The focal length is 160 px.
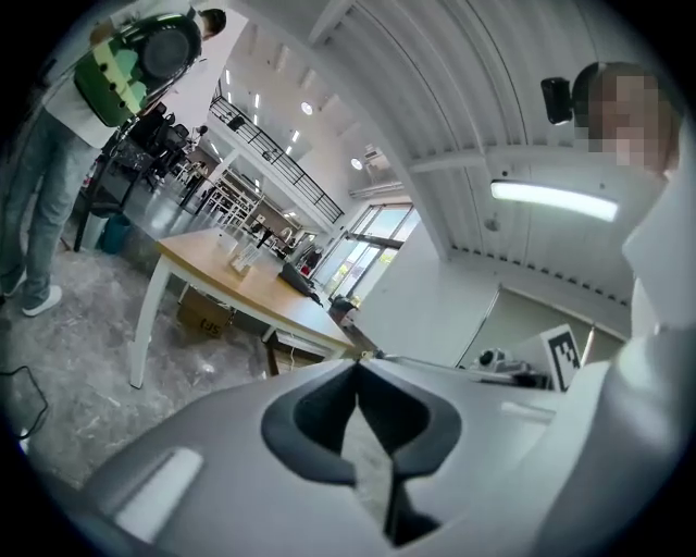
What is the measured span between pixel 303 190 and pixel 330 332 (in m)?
6.57

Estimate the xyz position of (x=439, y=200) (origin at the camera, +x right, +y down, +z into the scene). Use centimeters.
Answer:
(132.4, -117.3, 216.6)

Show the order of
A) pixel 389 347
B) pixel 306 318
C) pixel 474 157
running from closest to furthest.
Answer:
1. pixel 306 318
2. pixel 474 157
3. pixel 389 347

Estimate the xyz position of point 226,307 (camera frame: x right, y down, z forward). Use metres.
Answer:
(-0.983, 0.228, 1.098)

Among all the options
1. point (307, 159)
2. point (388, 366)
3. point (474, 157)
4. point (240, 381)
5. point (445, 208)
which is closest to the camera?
point (388, 366)

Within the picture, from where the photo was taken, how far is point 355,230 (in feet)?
20.50

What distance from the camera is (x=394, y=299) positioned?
131.62 inches

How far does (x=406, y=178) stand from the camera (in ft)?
6.27

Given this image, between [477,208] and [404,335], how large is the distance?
2.33m

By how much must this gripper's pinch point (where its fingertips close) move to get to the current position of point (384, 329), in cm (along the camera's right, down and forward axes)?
(63.0, 94.3, 300.0)

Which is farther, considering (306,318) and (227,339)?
(227,339)

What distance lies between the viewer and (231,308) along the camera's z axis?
1136 mm

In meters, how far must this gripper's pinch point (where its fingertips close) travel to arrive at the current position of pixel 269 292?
0.78

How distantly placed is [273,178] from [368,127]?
523.0cm

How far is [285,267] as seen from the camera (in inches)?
49.90

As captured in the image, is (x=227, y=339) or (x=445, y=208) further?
(x=445, y=208)

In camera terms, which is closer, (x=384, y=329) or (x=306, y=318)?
(x=306, y=318)

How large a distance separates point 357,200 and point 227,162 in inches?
206.73

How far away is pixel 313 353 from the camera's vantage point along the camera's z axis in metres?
1.56

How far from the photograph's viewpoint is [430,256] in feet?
10.82

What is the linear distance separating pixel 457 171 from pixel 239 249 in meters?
2.36

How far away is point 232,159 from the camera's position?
13.622 feet

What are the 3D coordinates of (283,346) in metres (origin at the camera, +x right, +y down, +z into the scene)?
(-0.647, 0.644, 1.418)

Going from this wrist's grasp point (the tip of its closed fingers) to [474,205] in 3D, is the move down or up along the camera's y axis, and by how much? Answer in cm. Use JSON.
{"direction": "up", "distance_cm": 102.3}

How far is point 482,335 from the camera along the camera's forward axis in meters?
2.10

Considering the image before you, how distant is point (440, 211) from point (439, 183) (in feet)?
1.85

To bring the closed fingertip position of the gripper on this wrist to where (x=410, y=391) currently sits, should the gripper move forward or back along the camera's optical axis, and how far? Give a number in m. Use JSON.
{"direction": "back", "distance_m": 0.046}
